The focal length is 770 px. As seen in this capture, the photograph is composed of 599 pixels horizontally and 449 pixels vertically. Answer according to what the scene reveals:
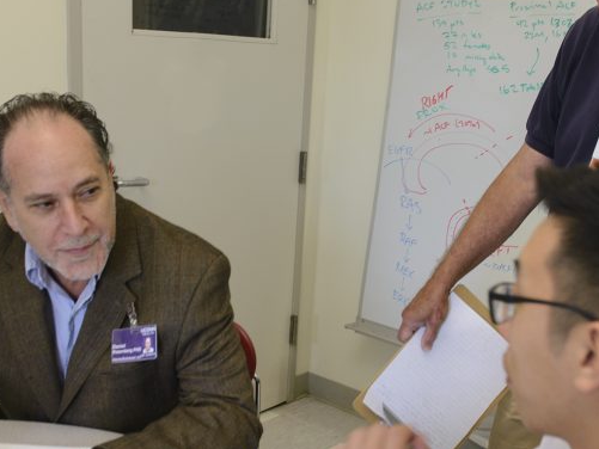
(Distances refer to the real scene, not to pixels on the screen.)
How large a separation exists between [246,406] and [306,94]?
2061mm

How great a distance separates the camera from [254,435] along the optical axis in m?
1.39

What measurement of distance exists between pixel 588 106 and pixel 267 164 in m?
1.71

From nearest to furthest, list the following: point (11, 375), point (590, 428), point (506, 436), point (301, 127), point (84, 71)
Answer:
1. point (590, 428)
2. point (11, 375)
3. point (506, 436)
4. point (84, 71)
5. point (301, 127)

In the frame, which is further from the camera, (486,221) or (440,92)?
(440,92)

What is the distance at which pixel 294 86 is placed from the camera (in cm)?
323

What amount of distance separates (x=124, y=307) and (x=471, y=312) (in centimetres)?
74

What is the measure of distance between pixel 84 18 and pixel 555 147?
154cm

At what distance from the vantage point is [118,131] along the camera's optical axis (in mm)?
2679

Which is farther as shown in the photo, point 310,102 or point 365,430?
point 310,102

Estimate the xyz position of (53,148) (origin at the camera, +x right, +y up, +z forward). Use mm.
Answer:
(-437, 134, 1410)

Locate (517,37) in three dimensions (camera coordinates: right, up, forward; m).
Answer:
(0.75, 0.64, 2.67)

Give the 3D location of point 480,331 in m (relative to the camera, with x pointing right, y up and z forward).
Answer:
(0.39, -0.23, 1.66)

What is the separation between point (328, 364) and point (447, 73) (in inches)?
56.4

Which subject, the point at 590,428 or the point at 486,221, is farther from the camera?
the point at 486,221

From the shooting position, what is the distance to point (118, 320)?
1.44 metres

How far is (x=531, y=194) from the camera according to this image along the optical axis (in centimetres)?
187

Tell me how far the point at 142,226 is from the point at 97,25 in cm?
124

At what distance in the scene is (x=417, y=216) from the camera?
9.87 feet

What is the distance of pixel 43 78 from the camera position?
249cm

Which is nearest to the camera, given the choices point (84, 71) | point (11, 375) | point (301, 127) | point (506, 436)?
point (11, 375)

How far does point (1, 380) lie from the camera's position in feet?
5.03

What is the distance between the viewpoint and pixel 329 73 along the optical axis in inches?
132
